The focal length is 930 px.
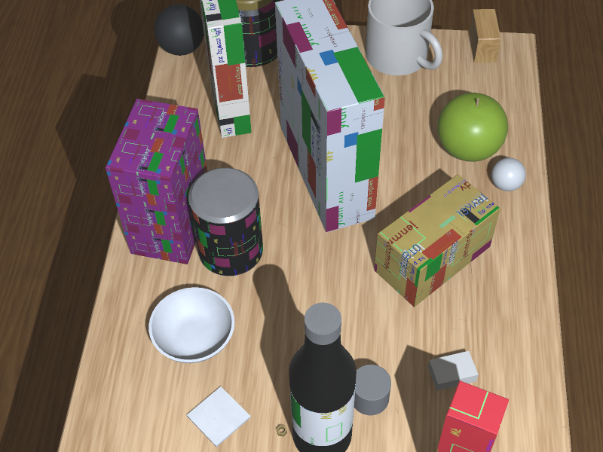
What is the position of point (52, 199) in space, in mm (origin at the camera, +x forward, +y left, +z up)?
(2092, 559, 60)

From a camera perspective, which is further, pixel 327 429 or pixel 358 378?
pixel 358 378

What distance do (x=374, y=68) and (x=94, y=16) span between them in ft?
4.609

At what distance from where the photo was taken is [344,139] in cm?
95.9

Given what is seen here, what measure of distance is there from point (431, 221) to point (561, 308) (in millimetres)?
1004

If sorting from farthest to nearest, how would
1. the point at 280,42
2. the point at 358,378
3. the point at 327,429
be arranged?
1. the point at 280,42
2. the point at 358,378
3. the point at 327,429

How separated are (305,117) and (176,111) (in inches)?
5.57

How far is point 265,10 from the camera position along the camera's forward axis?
1167mm

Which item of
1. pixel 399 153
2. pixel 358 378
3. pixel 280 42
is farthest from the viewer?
pixel 399 153

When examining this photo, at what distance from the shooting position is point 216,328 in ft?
3.302

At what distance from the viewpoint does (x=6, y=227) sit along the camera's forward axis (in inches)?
80.62

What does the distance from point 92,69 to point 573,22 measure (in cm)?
123.3

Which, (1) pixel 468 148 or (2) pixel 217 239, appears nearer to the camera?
(2) pixel 217 239

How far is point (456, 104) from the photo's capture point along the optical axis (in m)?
1.102

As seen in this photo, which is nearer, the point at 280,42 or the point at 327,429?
the point at 327,429

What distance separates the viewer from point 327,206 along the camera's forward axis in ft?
3.419

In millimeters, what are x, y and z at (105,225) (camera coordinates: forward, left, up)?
(2047, 431, 1)

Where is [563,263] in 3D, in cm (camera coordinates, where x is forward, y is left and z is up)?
(197.1, -55.4, -7.9)

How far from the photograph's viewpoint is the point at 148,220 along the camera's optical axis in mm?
1004

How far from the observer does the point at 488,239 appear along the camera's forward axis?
1.048 metres

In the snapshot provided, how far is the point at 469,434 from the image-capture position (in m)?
0.774

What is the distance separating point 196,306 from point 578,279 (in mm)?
1160

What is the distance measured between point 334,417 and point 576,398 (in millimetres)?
1085
